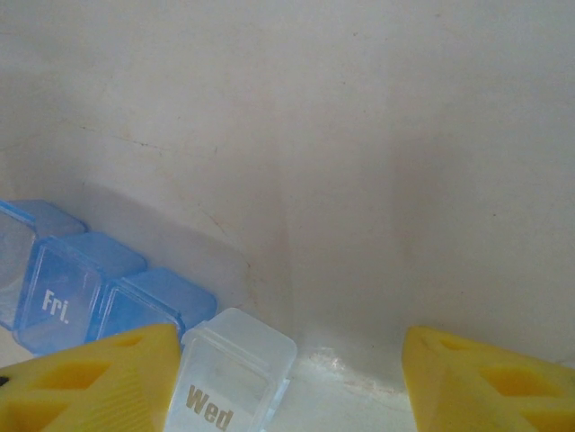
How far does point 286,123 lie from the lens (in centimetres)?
10.2

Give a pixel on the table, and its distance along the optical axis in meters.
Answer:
[359,134], 0.096 meters

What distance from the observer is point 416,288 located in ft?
0.31

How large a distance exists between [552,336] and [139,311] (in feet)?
0.35

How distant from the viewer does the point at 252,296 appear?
0.11 metres

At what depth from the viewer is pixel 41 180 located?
5.28 inches

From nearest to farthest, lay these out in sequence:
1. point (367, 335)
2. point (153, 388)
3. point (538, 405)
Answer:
point (538, 405) < point (153, 388) < point (367, 335)

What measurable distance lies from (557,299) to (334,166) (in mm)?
64

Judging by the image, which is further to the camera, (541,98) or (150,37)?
(150,37)

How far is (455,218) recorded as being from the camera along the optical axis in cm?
9.0

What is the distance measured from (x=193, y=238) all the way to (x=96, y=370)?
51mm

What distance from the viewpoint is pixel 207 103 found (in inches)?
4.29

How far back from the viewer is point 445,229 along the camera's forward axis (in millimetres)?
91

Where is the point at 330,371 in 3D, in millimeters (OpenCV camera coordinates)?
(13, 46, 105)

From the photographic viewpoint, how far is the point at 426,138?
0.09 meters

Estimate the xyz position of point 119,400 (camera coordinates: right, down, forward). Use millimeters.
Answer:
(-30, 34, 64)

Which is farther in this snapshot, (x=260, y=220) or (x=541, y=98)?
(x=260, y=220)
